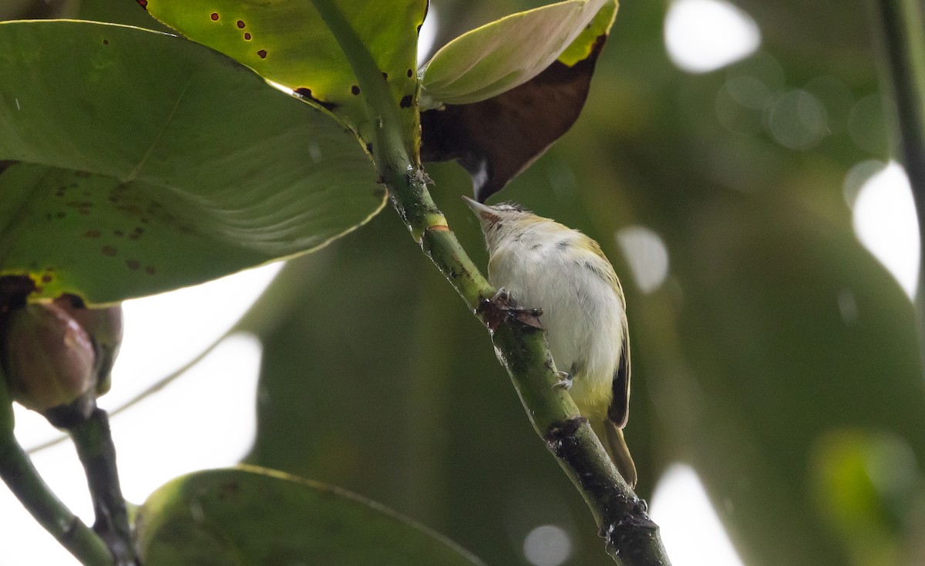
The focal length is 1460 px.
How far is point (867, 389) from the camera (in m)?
0.58
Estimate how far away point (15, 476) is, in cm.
36.3
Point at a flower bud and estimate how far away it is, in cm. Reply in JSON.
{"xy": [98, 334], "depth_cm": 39.0}
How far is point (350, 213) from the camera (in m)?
0.39
